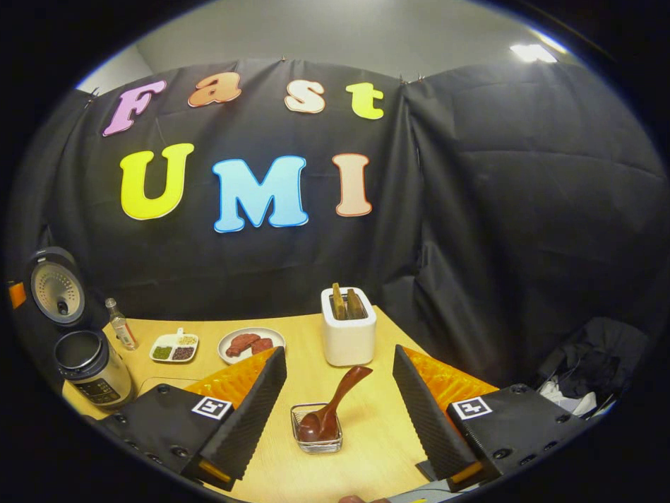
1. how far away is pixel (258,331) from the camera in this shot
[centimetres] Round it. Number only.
64
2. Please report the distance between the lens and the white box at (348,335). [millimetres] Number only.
482
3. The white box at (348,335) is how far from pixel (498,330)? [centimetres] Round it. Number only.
66
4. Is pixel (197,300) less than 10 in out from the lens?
nope
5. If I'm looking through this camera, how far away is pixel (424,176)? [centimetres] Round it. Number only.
101
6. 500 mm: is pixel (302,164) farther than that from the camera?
yep
